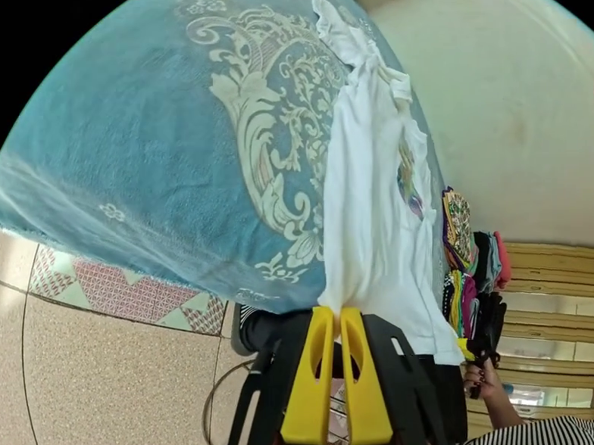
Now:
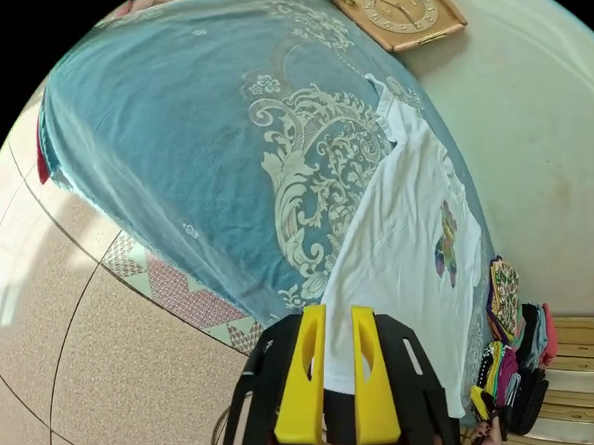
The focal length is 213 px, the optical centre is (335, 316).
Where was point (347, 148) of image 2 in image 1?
[311, 72]
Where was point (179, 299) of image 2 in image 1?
[120, 297]
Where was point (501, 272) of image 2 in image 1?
[454, 203]
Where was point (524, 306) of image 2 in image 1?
[476, 234]
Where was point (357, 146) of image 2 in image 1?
[322, 70]
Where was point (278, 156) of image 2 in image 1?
[231, 78]
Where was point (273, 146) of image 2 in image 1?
[223, 66]
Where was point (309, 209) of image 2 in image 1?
[283, 146]
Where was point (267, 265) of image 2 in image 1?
[238, 234]
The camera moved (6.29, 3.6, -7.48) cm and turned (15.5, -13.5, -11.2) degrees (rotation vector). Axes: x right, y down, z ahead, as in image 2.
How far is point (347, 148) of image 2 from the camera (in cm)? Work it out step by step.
Same point in image 1: (311, 72)
Lens distortion: too large to triangulate
Estimated depth ≈ 34.2 cm
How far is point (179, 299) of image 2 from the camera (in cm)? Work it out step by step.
Same point in image 1: (120, 297)
Lens distortion: too large to triangulate
Estimated depth ≈ 71.0 cm
